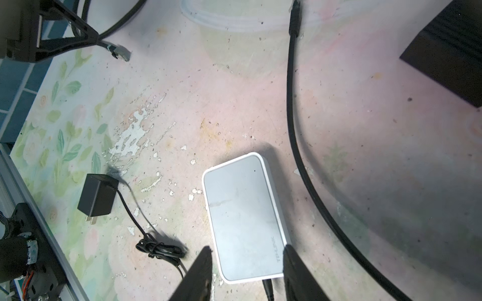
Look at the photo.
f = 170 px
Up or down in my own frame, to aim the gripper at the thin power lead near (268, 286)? It's down.
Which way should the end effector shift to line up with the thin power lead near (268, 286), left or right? Pretty sure it's right.
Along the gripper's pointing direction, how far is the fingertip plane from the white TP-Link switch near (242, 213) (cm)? 6 cm more.
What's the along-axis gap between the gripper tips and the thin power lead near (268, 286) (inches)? Approx. 1 in.
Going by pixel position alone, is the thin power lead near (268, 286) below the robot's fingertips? Yes.
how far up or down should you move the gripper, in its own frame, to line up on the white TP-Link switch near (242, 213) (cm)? Shift 3 cm down.
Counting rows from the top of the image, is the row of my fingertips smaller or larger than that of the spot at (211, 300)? The row number is smaller for the fingertips.
